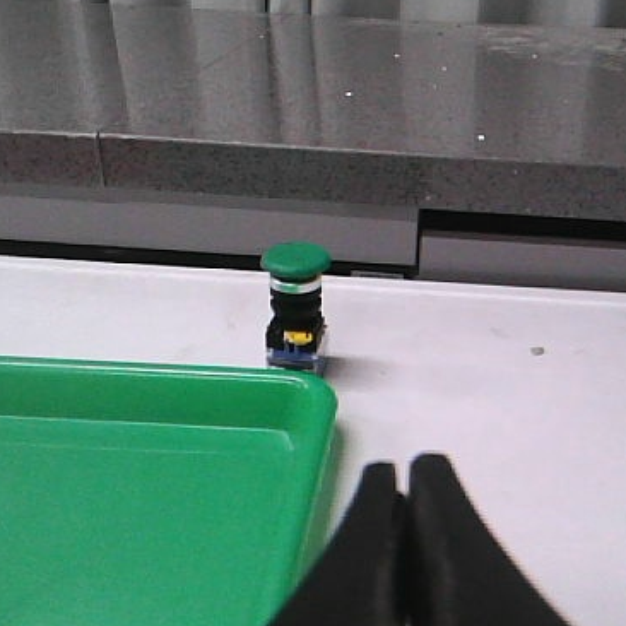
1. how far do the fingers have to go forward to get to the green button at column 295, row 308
The fingertips would come level with the green button at column 295, row 308 after a forward move of 333 mm.
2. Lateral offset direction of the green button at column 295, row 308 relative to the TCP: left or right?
The lateral correction needed for the green button at column 295, row 308 is to the left.
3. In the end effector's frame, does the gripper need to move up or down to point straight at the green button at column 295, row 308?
In the end effector's frame, the vertical direction toward the green button at column 295, row 308 is down.
